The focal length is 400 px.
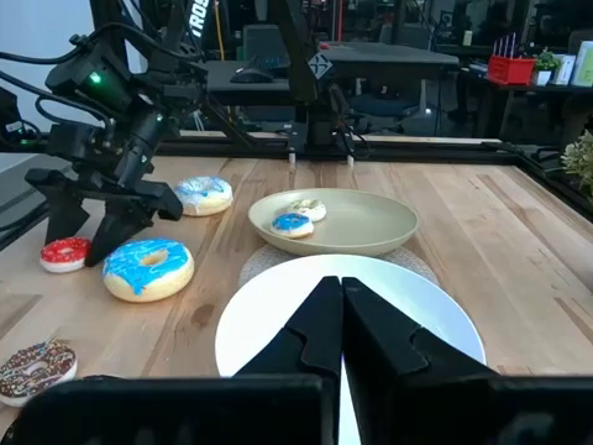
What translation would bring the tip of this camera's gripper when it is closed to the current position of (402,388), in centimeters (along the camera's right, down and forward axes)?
(0.2, 0.5, -5.1)

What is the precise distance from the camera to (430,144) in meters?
0.822

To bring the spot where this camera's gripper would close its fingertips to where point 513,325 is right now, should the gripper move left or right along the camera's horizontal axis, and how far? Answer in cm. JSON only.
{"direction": "right", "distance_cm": 17.7}

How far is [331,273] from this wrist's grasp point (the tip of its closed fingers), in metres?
0.262

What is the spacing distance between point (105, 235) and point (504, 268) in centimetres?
42.5

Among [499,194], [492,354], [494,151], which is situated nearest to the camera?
[492,354]

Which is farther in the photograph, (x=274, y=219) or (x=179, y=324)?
(x=274, y=219)

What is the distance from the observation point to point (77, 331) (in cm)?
33.6

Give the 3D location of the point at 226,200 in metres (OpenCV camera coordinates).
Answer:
(-0.093, -0.029, 0.546)

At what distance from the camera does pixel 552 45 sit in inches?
117.46

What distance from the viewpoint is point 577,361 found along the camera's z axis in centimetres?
30.8

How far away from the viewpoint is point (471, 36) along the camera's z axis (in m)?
3.141

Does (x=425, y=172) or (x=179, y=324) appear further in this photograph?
(x=425, y=172)

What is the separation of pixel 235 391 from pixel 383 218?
0.475 meters

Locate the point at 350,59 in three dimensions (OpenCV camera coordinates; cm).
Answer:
(17.3, -52.2, 129.0)

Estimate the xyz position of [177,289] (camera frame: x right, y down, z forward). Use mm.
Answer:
(-111, 63, 379)

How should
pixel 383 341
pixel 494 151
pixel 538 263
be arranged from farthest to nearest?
pixel 494 151 > pixel 538 263 > pixel 383 341

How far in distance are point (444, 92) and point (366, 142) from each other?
2687 mm

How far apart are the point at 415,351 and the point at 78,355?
1.059ft

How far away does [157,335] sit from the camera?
0.334 m

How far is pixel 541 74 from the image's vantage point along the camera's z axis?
7.599 feet

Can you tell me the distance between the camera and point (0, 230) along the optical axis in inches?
18.89

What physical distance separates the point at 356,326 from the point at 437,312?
10.74 inches

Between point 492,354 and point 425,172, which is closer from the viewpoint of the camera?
point 492,354

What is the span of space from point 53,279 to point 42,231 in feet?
0.390

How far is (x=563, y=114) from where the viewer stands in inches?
99.78

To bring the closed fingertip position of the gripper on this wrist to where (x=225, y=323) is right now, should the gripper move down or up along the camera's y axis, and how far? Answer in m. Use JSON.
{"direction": "down", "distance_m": 0.056}
